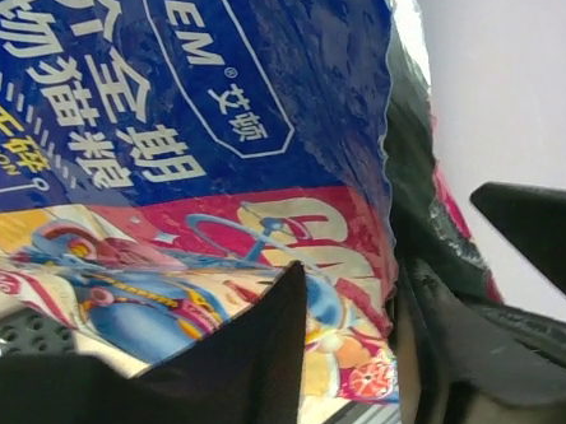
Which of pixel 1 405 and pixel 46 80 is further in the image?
pixel 46 80

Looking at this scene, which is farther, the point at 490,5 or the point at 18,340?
the point at 490,5

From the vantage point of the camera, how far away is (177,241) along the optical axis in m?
0.194

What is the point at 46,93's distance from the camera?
6.63 inches

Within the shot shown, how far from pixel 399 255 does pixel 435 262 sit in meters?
0.013

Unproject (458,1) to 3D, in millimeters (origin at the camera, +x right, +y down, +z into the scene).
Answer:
(229, -275, 688)

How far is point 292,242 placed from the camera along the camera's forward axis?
18.1 cm

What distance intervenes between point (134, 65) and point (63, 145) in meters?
0.048

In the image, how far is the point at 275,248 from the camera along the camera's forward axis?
7.35 inches

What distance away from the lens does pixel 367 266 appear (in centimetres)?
17.8

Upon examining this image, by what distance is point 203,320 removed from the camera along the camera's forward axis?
0.280m

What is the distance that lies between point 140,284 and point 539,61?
1.876 ft

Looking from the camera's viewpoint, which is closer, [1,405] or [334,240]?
[1,405]

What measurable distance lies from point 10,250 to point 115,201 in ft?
0.243

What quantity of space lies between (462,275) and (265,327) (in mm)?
78

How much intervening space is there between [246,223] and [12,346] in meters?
0.266

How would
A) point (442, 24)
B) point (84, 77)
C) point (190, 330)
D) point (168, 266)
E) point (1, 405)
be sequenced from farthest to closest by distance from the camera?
point (442, 24)
point (190, 330)
point (168, 266)
point (84, 77)
point (1, 405)

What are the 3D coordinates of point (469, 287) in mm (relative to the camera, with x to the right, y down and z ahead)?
(54, 22, 155)

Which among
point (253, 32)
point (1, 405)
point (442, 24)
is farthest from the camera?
point (442, 24)

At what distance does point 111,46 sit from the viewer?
147 mm

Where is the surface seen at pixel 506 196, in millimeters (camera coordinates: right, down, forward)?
(88, -6, 208)

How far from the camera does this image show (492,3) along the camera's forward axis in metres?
0.659

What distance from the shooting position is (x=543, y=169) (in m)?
0.664
